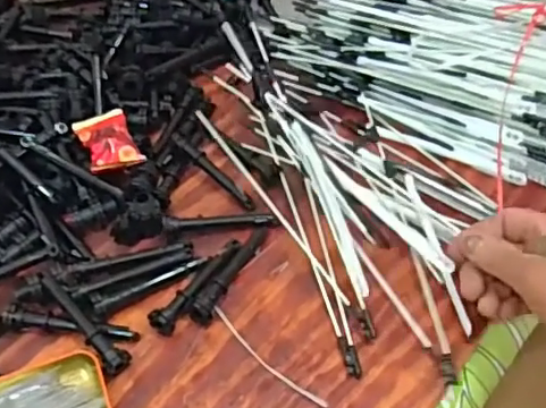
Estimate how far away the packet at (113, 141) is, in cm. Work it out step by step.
Edges: (96, 116), (121, 169)
Physical span: about 5.0 cm
Apparent span = sqrt((121 - 96)^2 + (169 - 116)^2) = 59 px
Focal length: about 660 px
Depth = focal length * physical span / apparent span = 660 * 5.0 / 59 = 55.9 cm
